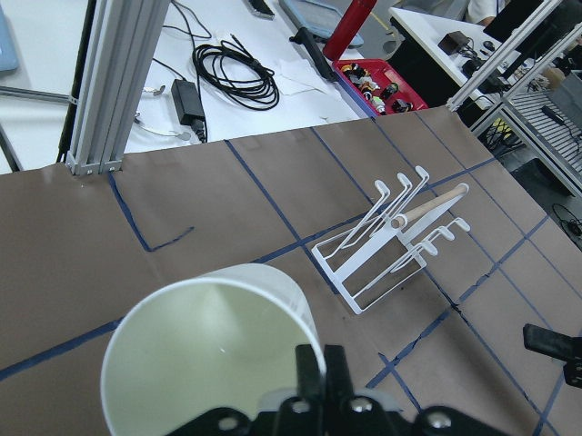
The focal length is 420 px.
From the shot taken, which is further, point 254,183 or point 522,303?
point 522,303

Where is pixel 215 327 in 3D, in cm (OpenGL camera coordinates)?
(-3.9, -5.5, -21.4)

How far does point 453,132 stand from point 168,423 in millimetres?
1312

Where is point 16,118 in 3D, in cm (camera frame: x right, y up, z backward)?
(-43.8, 16.1, -66.5)

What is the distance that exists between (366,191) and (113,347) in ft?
2.550

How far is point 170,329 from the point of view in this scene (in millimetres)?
189

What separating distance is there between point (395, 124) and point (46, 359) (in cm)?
97.2

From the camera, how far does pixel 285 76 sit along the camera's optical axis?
1155 millimetres

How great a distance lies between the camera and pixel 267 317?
217 millimetres

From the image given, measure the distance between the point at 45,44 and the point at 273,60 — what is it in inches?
22.59

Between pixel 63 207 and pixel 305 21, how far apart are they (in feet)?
3.562

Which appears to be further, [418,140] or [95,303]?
[418,140]

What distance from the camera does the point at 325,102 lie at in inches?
46.56

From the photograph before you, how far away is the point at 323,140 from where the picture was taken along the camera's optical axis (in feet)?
3.031

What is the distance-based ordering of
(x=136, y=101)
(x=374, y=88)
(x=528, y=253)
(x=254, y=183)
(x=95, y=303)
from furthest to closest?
(x=374, y=88), (x=528, y=253), (x=254, y=183), (x=136, y=101), (x=95, y=303)

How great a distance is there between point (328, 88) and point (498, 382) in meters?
0.873

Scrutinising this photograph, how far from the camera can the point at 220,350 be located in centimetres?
21.3

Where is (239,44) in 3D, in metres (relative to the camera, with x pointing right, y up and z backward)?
(-0.141, 0.462, -1.105)

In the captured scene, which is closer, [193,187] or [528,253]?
[193,187]

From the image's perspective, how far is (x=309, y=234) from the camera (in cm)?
72.8

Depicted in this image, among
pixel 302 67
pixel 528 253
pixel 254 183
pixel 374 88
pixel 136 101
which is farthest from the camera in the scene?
pixel 374 88

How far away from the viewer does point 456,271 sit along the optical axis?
88.1cm

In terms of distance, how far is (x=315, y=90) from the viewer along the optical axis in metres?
1.193
